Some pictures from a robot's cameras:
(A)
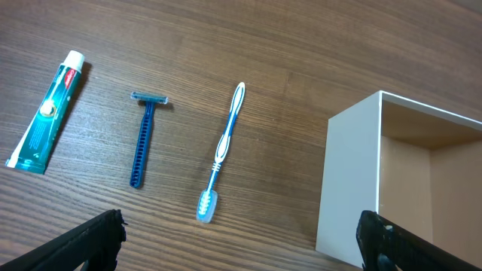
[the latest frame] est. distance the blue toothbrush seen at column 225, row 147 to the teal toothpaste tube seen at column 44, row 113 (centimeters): 20.4
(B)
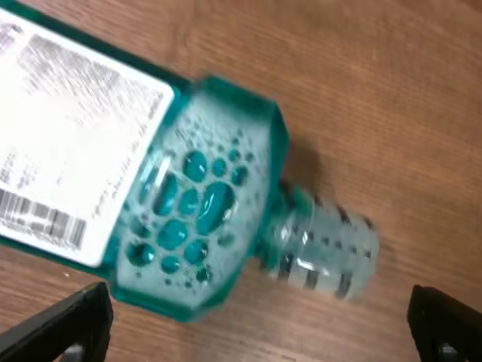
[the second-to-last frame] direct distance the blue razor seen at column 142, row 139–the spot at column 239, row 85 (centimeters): 14.5
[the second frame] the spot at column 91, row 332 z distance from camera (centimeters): 8.6
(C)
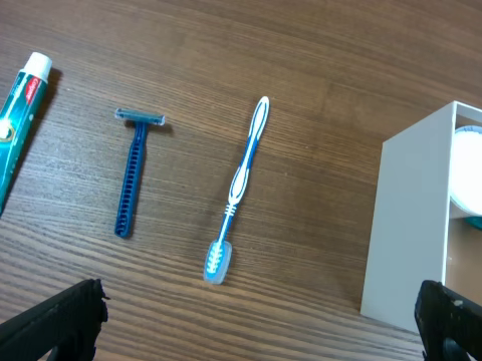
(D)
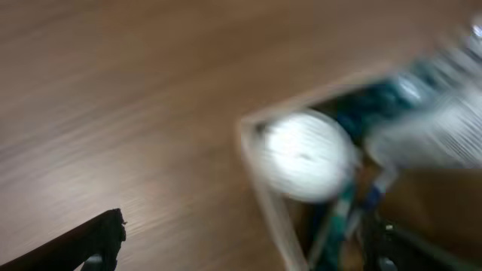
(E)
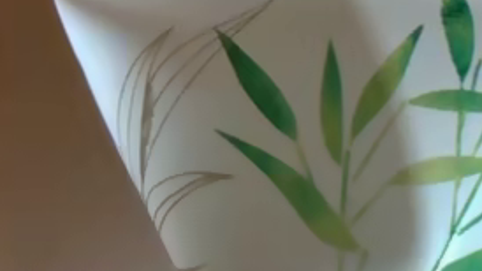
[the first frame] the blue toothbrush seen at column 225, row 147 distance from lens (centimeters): 30.5
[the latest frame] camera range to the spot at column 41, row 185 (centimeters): 15.3
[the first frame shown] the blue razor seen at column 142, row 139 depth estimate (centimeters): 29.0
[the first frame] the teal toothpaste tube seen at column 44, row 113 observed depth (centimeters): 26.5
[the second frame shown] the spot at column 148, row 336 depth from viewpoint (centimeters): 12.8
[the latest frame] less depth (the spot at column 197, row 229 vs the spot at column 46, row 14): spot at column 197, row 229
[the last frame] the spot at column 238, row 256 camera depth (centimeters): 6.1
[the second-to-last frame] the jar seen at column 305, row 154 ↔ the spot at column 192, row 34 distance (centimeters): 19.9
